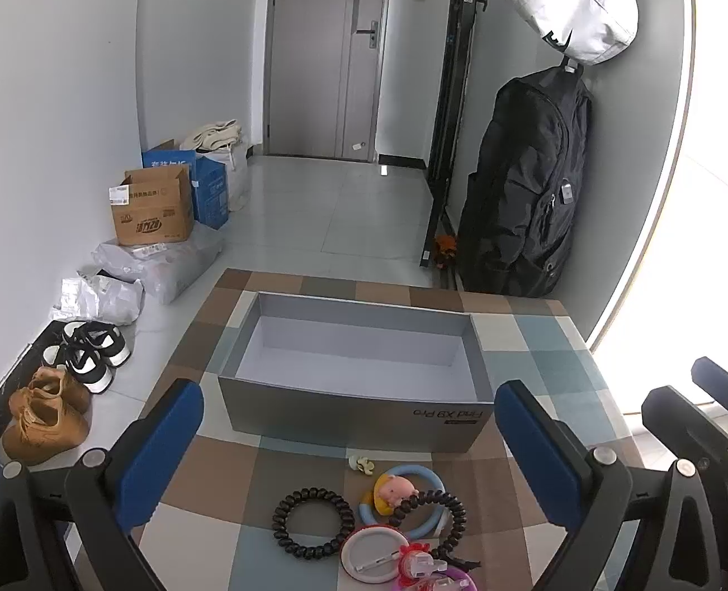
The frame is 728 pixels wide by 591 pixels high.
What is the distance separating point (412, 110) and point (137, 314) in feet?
7.218

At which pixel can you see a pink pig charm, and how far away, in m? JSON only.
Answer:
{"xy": [400, 494], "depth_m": 0.185}

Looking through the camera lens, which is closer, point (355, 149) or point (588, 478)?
point (588, 478)

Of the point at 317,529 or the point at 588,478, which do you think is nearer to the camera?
the point at 588,478

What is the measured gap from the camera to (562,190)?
0.468m

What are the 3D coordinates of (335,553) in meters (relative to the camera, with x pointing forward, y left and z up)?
(0.168, 0.015, -0.159)

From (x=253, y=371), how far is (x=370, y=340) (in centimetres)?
10.5

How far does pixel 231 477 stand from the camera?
20.1 centimetres

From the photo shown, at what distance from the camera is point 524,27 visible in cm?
66.2

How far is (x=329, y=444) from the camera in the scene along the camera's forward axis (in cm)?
23.4

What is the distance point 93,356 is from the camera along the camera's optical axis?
62.9 centimetres

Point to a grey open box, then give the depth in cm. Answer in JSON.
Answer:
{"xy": [357, 397], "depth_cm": 20.0}

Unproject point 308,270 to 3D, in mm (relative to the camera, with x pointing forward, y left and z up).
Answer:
(1204, 196, 89)

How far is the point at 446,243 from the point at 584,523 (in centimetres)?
130.9

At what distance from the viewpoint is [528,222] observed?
1.691 ft

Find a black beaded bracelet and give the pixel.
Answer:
(314,518)

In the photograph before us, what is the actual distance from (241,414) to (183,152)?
1.201 metres

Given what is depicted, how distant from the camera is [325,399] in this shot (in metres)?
0.202

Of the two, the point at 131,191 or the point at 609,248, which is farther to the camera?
the point at 131,191

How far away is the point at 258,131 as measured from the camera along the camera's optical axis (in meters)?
2.315

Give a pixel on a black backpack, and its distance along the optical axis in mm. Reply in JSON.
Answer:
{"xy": [527, 191], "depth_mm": 490}
